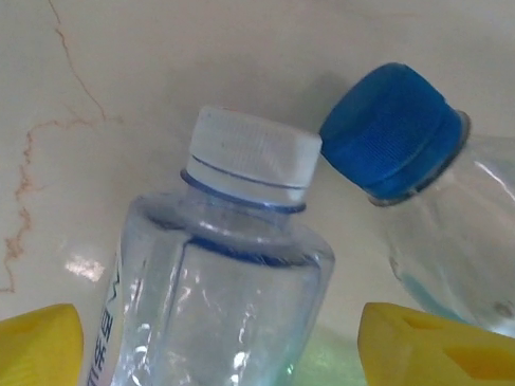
From the camera's view, which of the two is not the leftmost: the blue-capped bottle at (x=427, y=186) or the white bottle cap at (x=253, y=160)? Answer: the blue-capped bottle
Mirror the photo across its vertical centre line. From the blue-capped bottle at (x=427, y=186), which way is the white bottle cap at (x=253, y=160) now, left or right? Answer: right
Which side of the image centre has room free of the blue cap at (x=392, y=131), left or right? Answer: left
